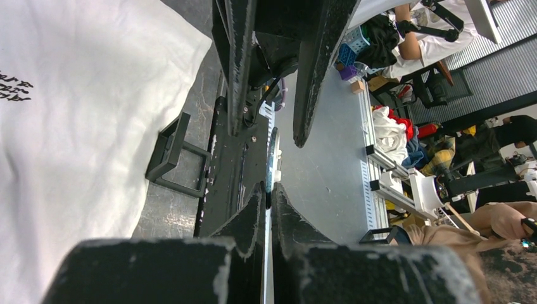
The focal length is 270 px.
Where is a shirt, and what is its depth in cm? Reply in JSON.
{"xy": [515, 132], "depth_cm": 370.0}
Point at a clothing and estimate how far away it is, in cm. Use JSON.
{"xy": [437, 49], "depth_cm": 144.3}
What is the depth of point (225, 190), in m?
0.419
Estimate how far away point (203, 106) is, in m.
0.440
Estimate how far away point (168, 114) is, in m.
0.386
